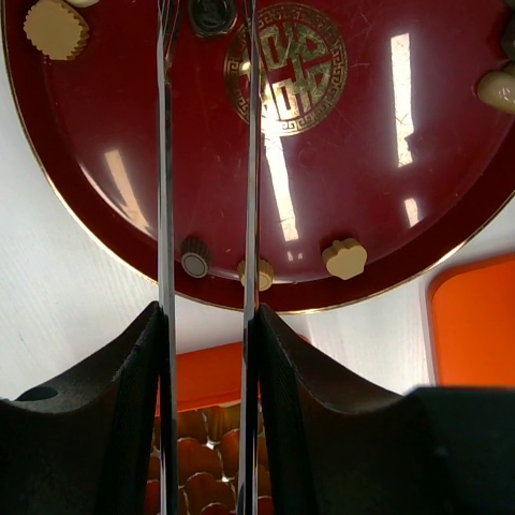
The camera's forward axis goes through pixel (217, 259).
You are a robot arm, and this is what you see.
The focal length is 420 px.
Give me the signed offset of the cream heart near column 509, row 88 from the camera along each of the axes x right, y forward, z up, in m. (0.160, 0.229, 0.094)
